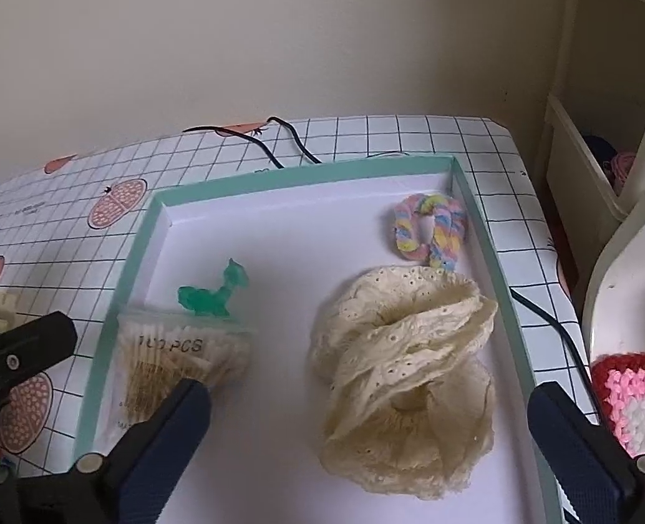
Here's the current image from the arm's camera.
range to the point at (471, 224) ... 9 in.
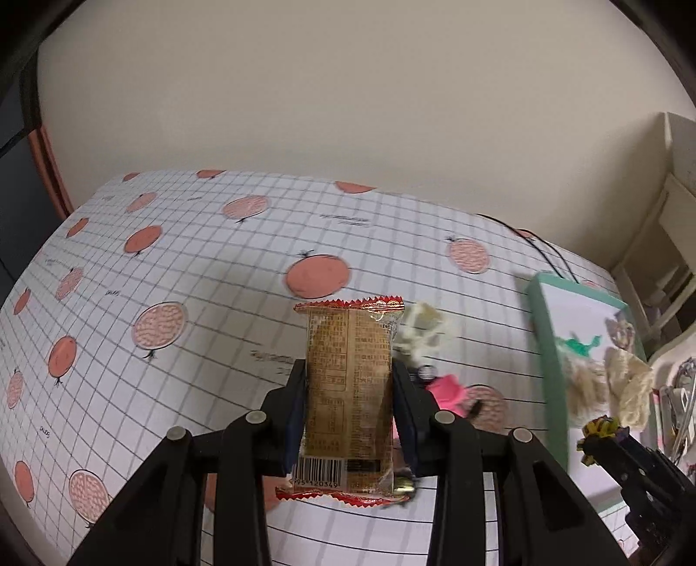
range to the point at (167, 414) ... 7 in.
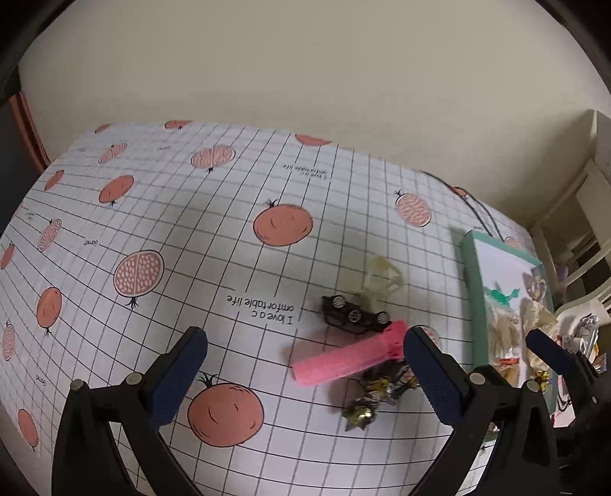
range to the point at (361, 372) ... 8 in.
